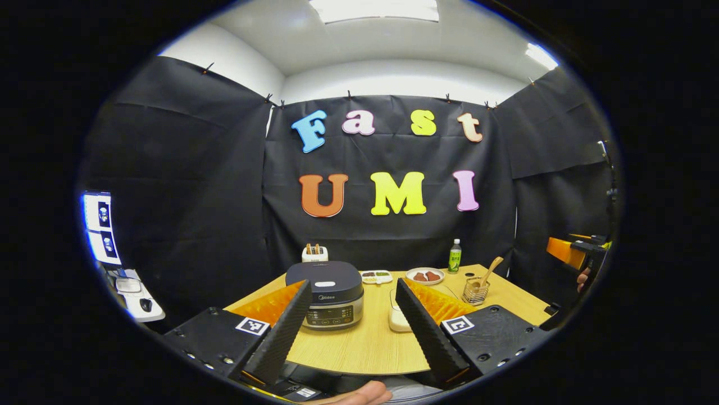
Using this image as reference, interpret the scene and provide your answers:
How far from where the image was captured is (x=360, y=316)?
0.421 metres

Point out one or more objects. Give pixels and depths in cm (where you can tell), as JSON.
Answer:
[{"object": "wooden spoon", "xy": [492, 266], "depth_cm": 43.6}, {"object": "small white dish", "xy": [377, 276], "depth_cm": 81.8}, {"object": "mouse", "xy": [146, 305]}, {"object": "wooden table", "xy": [365, 349]}, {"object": "dark-lidded rice cooker", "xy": [330, 294], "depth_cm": 37.2}, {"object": "green bottle", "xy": [454, 256], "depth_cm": 77.5}]

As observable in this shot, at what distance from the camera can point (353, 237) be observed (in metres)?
1.020

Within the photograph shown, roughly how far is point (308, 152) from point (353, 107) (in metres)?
0.487

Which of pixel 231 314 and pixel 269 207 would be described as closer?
pixel 231 314

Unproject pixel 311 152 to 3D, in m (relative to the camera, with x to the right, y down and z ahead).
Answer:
(-0.300, -0.397, 1.077)

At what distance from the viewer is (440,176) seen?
0.981 metres

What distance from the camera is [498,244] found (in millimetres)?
869

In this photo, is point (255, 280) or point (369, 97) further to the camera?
point (369, 97)

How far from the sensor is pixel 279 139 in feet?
3.464

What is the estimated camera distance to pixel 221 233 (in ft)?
2.414

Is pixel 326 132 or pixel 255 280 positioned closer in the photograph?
pixel 255 280

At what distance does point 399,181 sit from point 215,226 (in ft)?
3.493

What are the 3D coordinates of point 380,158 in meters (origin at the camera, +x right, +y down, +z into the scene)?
(0.131, -0.329, 1.034)

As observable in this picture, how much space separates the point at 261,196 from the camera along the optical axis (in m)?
1.003

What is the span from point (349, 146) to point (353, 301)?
3.151ft

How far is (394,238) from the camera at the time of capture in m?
0.997

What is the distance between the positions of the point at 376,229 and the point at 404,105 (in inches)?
37.84
